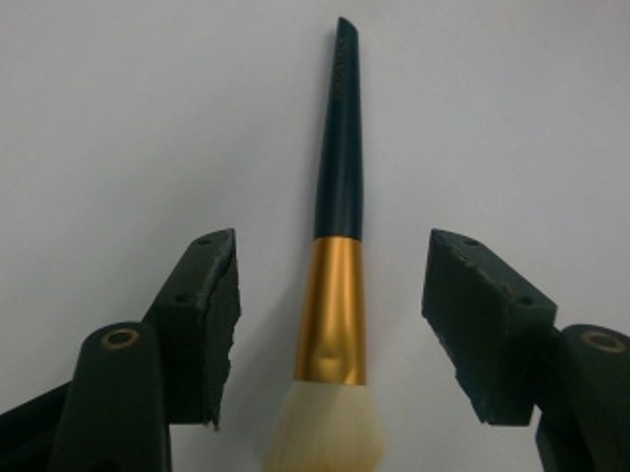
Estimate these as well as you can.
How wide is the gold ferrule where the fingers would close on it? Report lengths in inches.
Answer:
0.8in.
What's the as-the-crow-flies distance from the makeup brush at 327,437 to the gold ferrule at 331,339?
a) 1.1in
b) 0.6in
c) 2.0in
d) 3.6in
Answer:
a
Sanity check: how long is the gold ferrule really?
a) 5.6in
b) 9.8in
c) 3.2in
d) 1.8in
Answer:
d
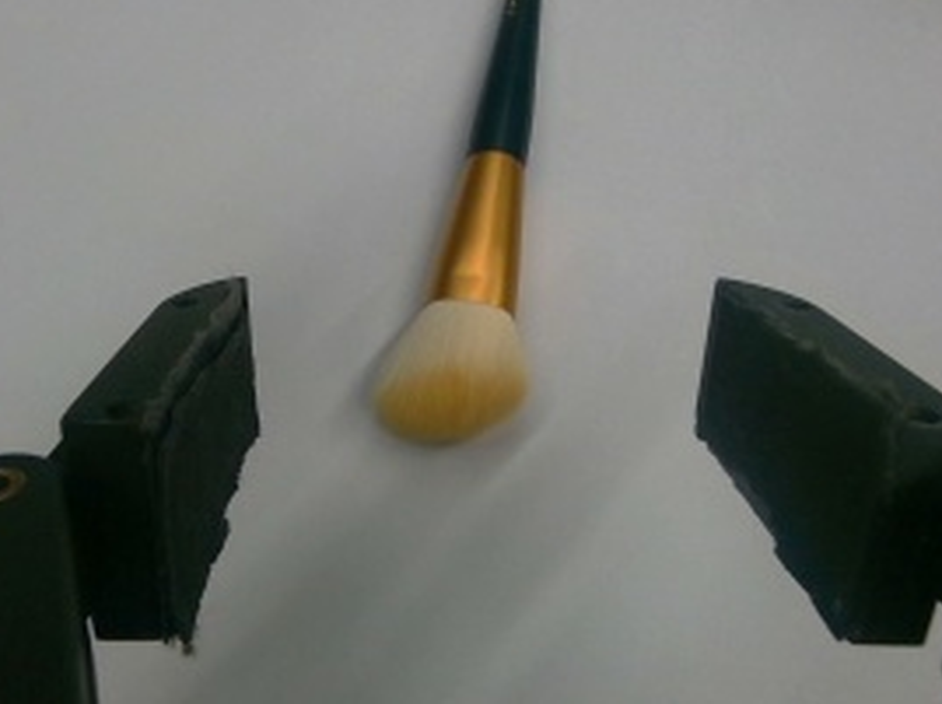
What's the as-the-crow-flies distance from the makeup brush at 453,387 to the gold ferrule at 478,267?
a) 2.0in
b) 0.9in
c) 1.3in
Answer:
c
